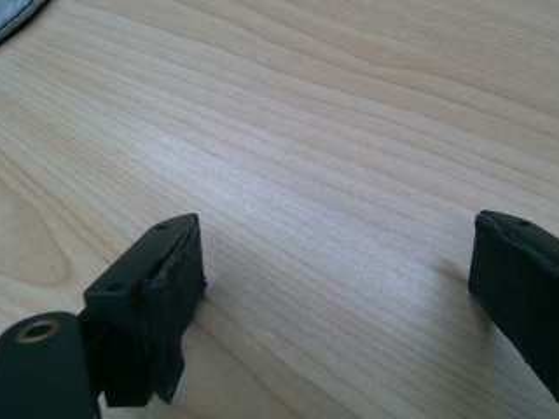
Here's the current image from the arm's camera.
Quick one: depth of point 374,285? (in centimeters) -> That's 10.9 cm.
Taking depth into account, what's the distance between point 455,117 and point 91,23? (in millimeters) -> Straight line: 156 mm.
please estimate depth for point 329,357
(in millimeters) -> The camera is 101 mm from point 329,357.
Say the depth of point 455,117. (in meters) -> Maybe 0.132 m.
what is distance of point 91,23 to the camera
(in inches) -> Roughly 6.6 in.
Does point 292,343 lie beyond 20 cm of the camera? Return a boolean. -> false
